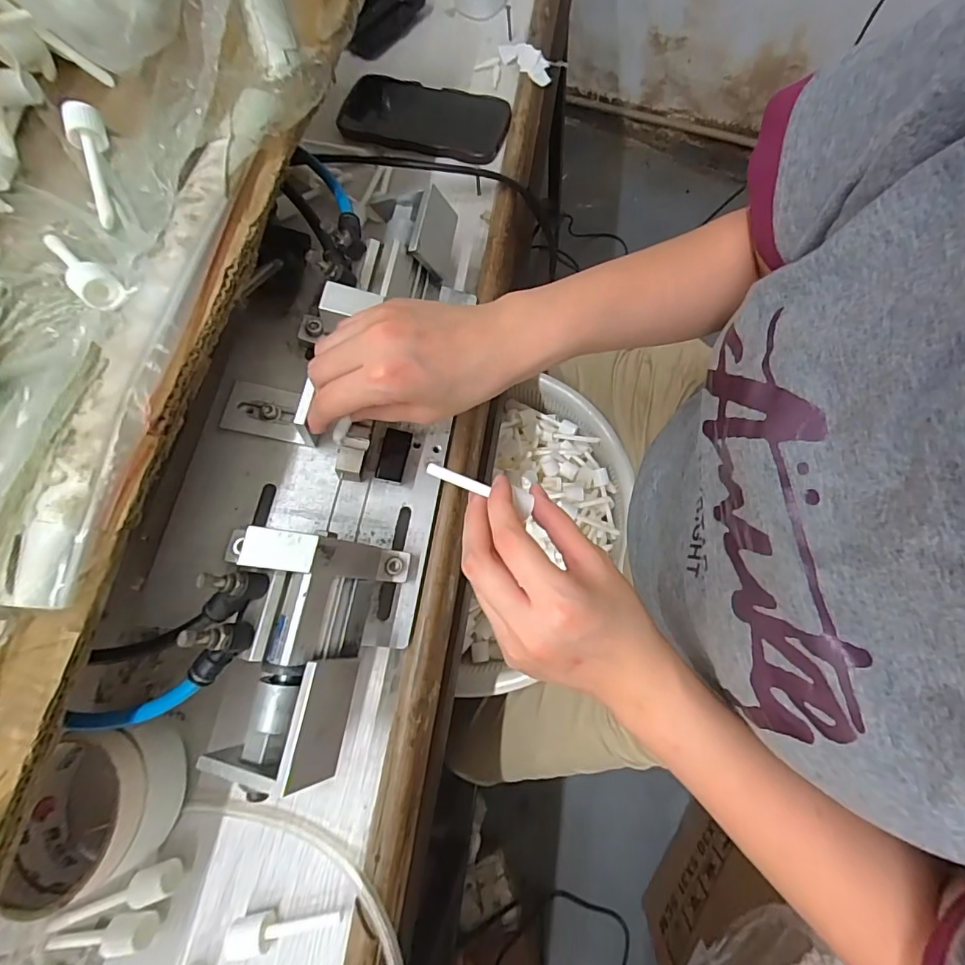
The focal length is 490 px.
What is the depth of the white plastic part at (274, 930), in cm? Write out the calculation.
Edge pixels: (222, 957), (343, 910)
Actual size across the view ≈ 7.6 cm
Size in the image = √((343 − 222)² + (957 − 910)²) = 130 px
Depth = focal length × actual size ÷ size in the image = 490 × 7.6 ÷ 130 = 28.6 cm
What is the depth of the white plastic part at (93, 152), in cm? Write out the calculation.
Edge pixels: (66, 100), (115, 228)
Actual size across the view ≈ 8.0 cm
Size in the image = √((115 − 66)² + (228 − 100)²) = 137 px
Depth = focal length × actual size ÷ size in the image = 490 × 8.0 ÷ 137 = 28.6 cm
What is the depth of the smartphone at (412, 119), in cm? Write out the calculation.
Edge pixels: (342, 103), (507, 134)
Actual size across the view ≈ 17.2 cm
Size in the image = √((507 − 342)² + (134 − 103)²) = 168 px
Depth = focal length × actual size ÷ size in the image = 490 × 17.2 ÷ 168 = 50.2 cm
